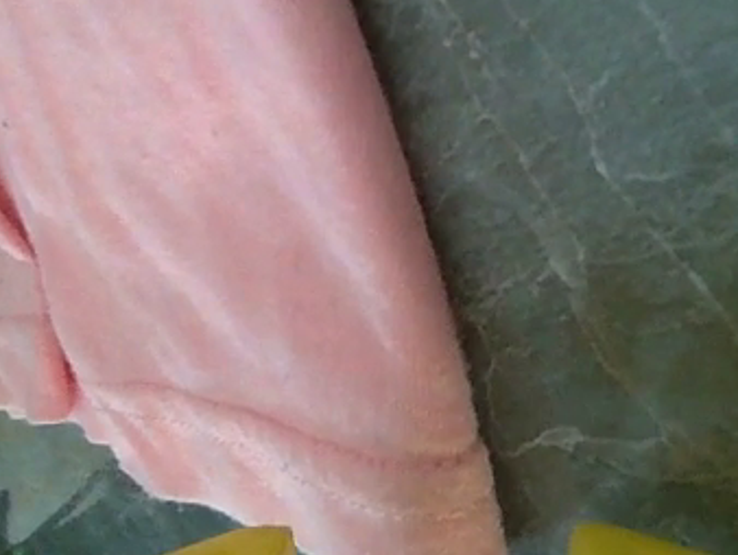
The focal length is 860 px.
Which is the more faraway one, the point at <706, 398> or the point at <16, 22>? Tell me briefly.
I'd go with the point at <16, 22>.
What is the range offset of the point at <204, 449> behind the point at <675, 551>, in millimetres? Tell me briefly.
Around 60 millimeters deeper.
Compute the depth of the point at <708, 189> in camera coordinates. (in millimetres) Tell me briefly.
Maybe 69 millimeters.
which one is more distant the point at <455, 320> or the point at <55, 403>
Tell me briefly.
My answer is the point at <55, 403>.
What's the straight distance from the point at <708, 189> over to the point at <204, 449>, in millimetres? Tell me briefly.
Straight line: 96 millimeters.
